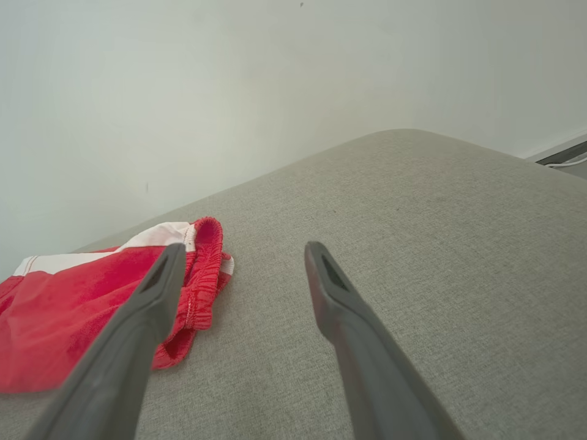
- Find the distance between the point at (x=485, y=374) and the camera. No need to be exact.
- 6 inches
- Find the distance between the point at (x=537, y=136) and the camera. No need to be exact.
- 29 inches
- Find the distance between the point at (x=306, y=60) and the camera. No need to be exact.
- 20 inches
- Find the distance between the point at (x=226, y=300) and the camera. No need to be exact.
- 9 inches
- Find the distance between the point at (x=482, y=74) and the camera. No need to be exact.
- 24 inches
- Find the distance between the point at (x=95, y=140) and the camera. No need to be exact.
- 18 inches
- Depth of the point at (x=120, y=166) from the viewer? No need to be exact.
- 20 inches
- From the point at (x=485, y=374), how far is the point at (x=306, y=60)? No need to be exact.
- 20 inches
